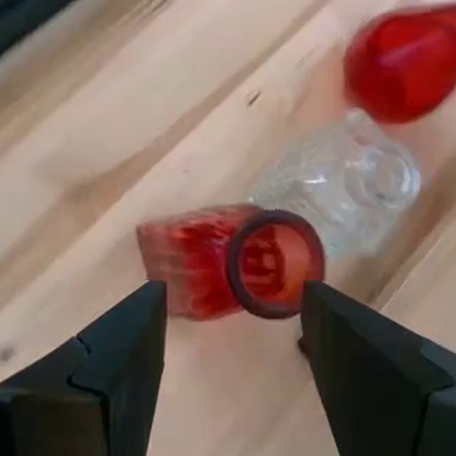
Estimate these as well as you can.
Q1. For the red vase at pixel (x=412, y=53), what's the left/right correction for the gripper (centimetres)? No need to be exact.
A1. 11 centimetres right or so.

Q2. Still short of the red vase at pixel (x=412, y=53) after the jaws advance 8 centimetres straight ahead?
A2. yes

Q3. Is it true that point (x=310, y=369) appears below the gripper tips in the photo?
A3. Yes.

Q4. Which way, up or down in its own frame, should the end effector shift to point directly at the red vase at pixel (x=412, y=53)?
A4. Go up.

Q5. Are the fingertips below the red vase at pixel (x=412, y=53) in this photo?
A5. Yes.

